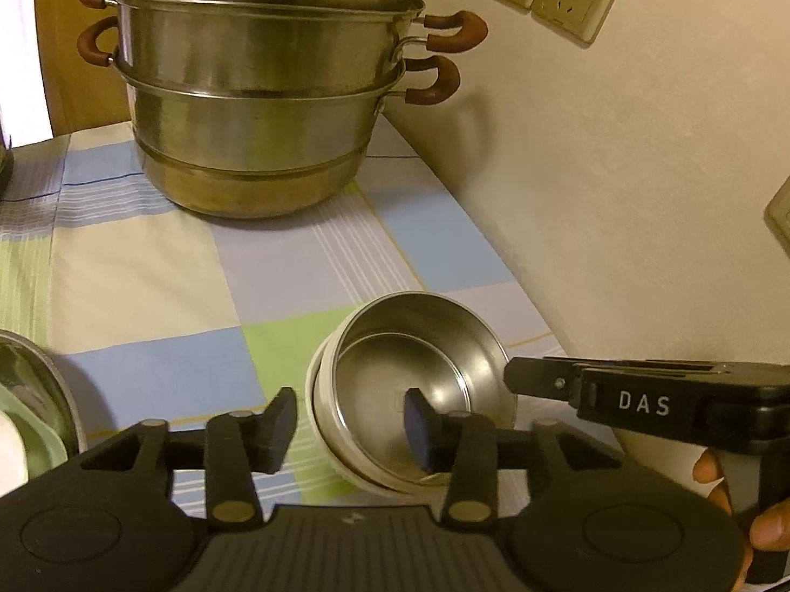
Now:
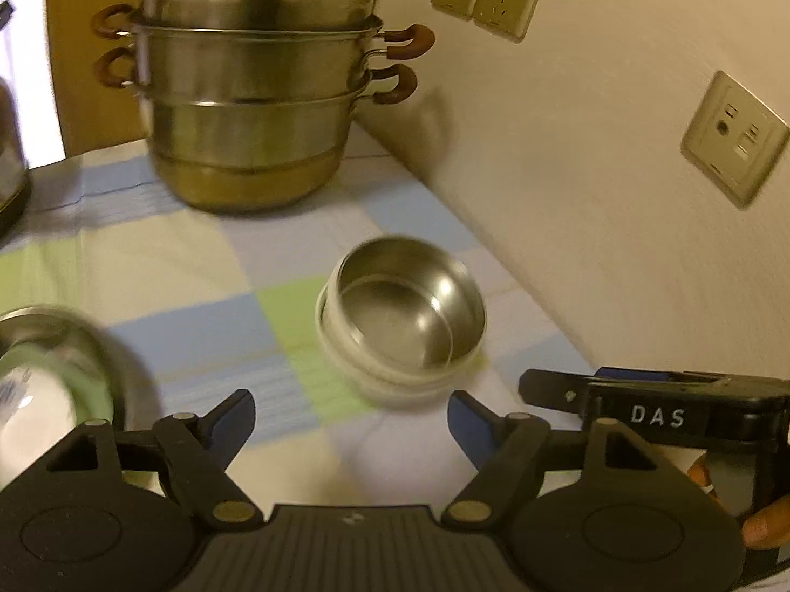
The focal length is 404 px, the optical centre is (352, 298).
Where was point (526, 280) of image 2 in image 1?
[559, 326]
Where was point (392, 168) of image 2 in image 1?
[419, 174]
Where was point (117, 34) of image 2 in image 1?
[106, 2]
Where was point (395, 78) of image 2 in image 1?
[434, 72]
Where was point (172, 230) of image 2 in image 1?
[156, 237]
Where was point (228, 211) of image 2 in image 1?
[222, 218]
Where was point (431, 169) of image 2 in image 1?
[464, 178]
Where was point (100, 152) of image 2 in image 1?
[90, 132]
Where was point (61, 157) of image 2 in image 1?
[48, 136]
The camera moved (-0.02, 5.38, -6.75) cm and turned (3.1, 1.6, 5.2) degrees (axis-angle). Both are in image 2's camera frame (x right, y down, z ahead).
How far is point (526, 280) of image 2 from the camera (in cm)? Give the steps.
Match in image 1: (559, 326)
Lens distortion: too large to triangulate
Depth ≈ 46.1 cm
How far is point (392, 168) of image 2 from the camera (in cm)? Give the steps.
Match in image 1: (419, 174)
Lens distortion: small
Corrected for the turn = (419, 174) rotated by (-3.1, -1.6, -5.2) degrees = (396, 193)
Disparity in y = 193 - 168 = 25 px
Pixels from centre = 193 - 298 = -105 px
Depth = (focal length · move down - pixels from centre · move ahead) / disparity = (404 · 5.38 - (-105) · (-6.75)) / 25 = (2173.52 - 708.75) / 25 = 1464.77 / 25 = 58.6 cm
